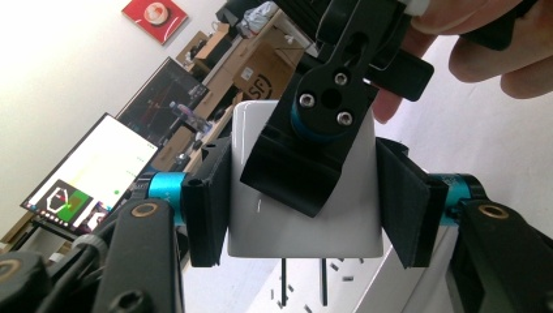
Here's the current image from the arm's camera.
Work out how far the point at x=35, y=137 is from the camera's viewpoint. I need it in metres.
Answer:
That's 2.480 metres.
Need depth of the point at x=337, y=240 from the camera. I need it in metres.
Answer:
Maybe 0.089 metres.
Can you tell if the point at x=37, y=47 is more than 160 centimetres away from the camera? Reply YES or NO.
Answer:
YES.
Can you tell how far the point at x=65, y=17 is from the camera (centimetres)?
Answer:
Its depth is about 265.4 centimetres.
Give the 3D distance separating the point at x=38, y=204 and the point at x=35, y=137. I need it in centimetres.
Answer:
Around 145.5 centimetres, point to point.
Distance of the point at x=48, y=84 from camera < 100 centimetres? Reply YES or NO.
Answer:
NO.
